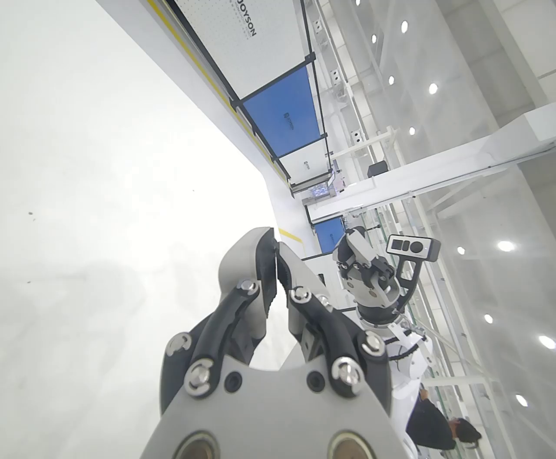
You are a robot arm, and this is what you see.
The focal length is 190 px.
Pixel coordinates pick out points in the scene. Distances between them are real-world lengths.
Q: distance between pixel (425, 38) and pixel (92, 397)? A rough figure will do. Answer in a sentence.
The direct distance between pixel (425, 38) and pixel (92, 397) works out to 4.8 m.
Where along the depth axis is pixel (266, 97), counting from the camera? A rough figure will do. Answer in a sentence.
The z-distance from the camera to pixel (266, 97) is 1.6 m.
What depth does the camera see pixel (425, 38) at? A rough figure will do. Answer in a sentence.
From where the picture was taken, pixel (425, 38) is about 2.9 m away.
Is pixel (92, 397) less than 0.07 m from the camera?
No.
